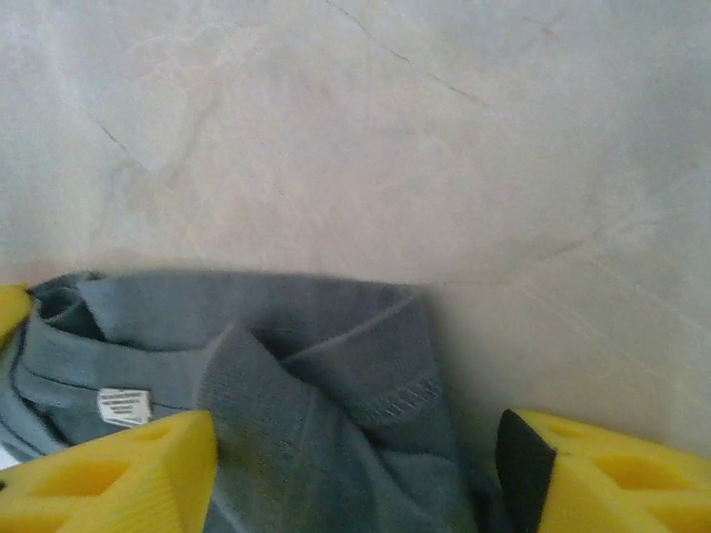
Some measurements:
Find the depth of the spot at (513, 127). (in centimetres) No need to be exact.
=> about 8 centimetres
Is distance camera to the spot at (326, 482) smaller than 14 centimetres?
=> yes
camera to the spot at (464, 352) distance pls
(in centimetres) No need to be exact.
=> about 9 centimetres
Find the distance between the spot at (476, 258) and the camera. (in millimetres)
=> about 87 millimetres
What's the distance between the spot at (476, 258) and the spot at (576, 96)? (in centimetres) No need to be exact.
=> about 3 centimetres
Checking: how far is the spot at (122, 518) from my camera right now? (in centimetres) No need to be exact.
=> about 6 centimetres
